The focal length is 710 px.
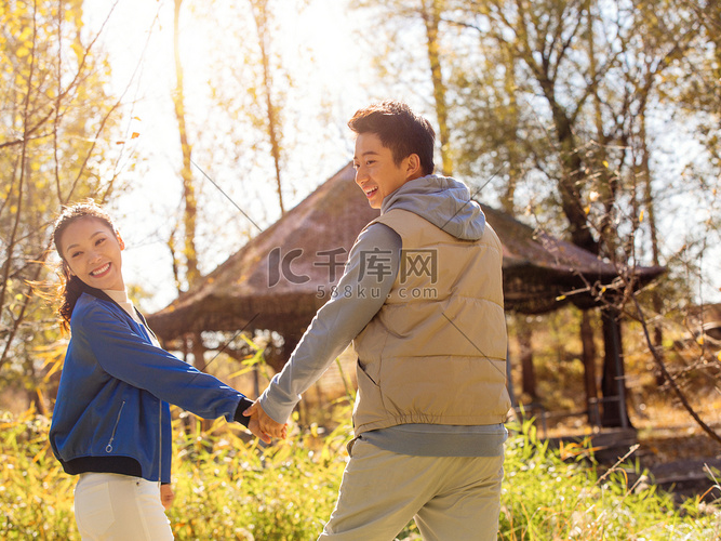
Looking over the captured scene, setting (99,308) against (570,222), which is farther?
(570,222)

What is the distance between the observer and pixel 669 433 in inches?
588

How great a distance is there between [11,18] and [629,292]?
4.37 m

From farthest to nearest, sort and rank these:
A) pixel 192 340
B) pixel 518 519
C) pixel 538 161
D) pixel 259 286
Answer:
pixel 538 161 > pixel 192 340 > pixel 259 286 > pixel 518 519

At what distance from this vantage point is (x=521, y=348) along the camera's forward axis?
18.8 m

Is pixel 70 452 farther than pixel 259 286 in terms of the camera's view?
No

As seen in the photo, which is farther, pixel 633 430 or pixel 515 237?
pixel 633 430

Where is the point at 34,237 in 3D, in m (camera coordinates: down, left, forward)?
(-0.32, 3.12, 6.71)

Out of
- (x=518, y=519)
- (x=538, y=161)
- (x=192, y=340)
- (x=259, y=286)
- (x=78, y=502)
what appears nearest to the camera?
(x=78, y=502)

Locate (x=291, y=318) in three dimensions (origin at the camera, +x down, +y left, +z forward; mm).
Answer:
(613, 882, 8996)

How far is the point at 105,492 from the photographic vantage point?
7.06 feet

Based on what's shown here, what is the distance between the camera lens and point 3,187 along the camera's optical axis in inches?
320

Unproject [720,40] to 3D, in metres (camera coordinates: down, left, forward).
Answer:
(-2.27, -3.55, 7.03)

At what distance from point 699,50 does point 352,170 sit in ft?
22.1

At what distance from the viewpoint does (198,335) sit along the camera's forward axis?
9352 millimetres

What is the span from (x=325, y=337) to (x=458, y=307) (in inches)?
15.7

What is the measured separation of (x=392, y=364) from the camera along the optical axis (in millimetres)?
2015

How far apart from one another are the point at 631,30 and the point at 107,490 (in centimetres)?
1333

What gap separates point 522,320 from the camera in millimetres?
16353

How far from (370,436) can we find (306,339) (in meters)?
0.34

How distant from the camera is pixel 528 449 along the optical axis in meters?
4.68

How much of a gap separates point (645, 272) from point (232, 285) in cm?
553

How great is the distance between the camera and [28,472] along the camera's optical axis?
4838 mm
